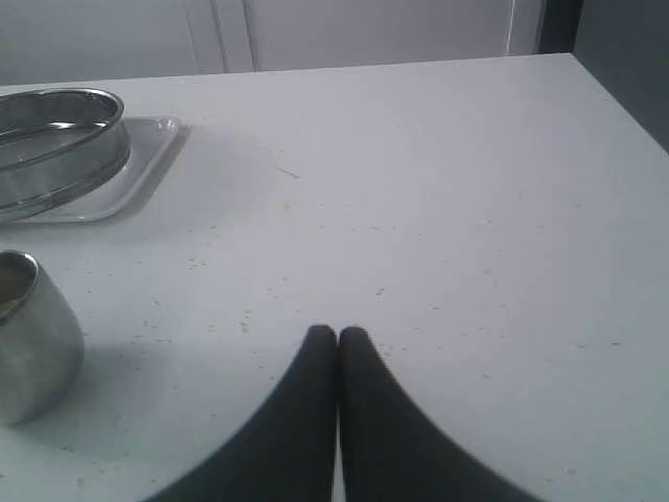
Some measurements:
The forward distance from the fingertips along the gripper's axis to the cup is 144 millimeters.
